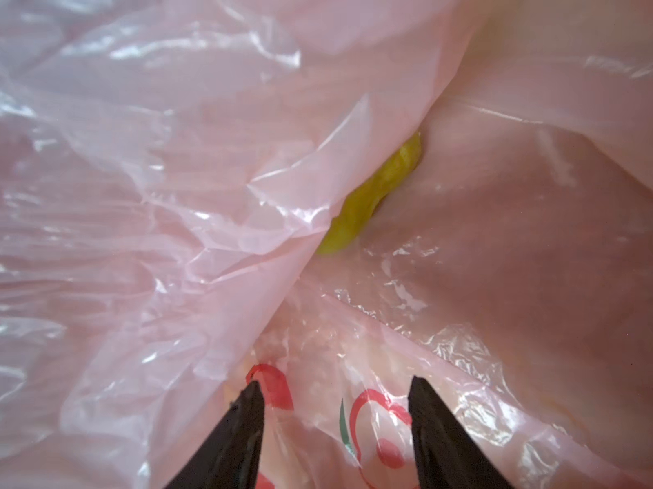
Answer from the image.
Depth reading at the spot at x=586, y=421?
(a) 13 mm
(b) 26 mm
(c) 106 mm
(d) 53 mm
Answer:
c
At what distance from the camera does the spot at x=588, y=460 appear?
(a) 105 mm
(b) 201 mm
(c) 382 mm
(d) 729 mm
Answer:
a
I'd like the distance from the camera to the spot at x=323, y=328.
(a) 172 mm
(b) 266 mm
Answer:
a
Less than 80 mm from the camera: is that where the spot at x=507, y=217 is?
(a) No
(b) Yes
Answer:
a
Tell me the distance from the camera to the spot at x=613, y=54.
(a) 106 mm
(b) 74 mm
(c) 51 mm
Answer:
a
